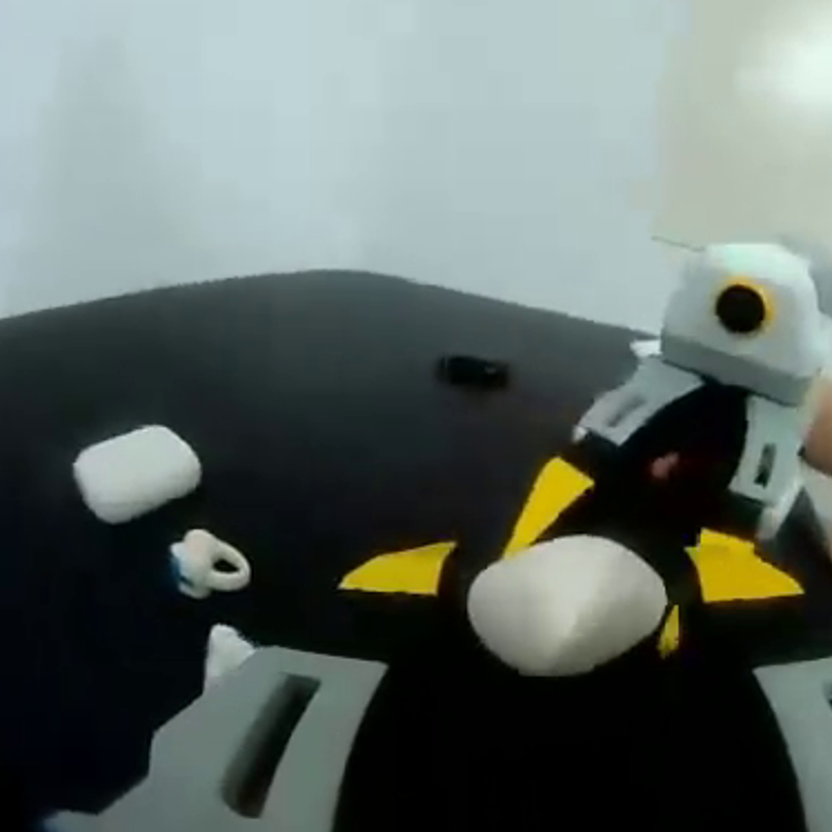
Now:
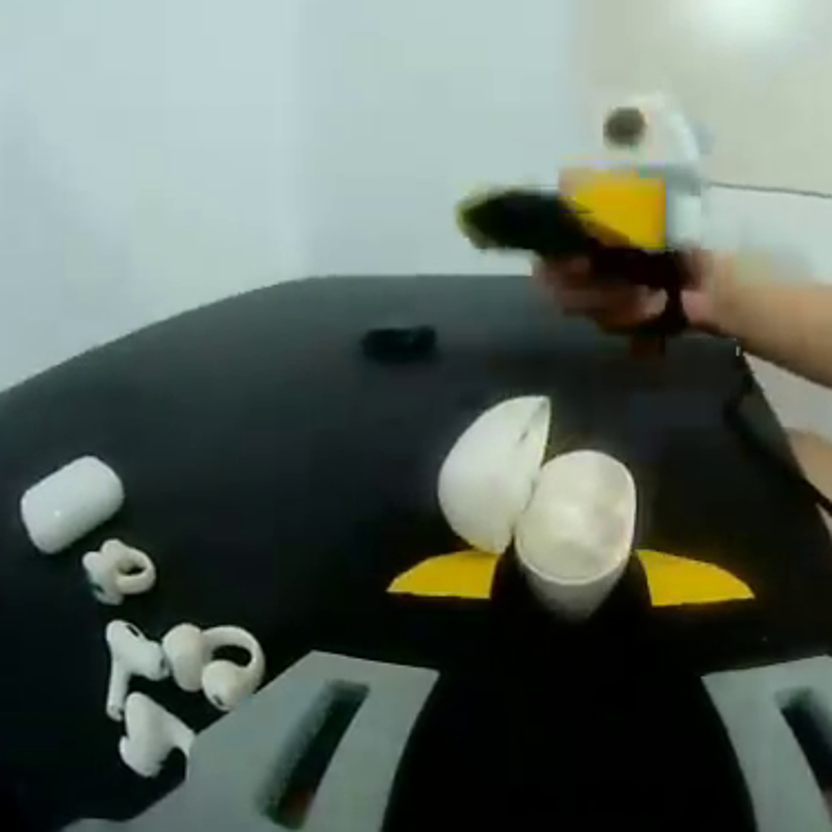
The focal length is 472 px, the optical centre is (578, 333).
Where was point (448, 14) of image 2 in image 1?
[551, 46]
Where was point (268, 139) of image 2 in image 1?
[351, 126]
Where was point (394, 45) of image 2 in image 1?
[493, 64]
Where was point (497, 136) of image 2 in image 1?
[577, 178]
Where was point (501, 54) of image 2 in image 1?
[596, 98]
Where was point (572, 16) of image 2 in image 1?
[671, 76]
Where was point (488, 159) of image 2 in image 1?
[564, 197]
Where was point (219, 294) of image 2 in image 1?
[274, 268]
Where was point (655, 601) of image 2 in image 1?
on the gripper
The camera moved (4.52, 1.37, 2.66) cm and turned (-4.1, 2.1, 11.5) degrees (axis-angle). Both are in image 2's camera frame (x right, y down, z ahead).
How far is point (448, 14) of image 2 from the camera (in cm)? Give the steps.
Match in image 1: (551, 46)
Lens distortion: too large to triangulate
Depth by eye ≈ 63.6 cm
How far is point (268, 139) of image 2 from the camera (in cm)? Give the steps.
Match in image 1: (351, 126)
Lens distortion: too large to triangulate
Depth by eye ≈ 64.5 cm
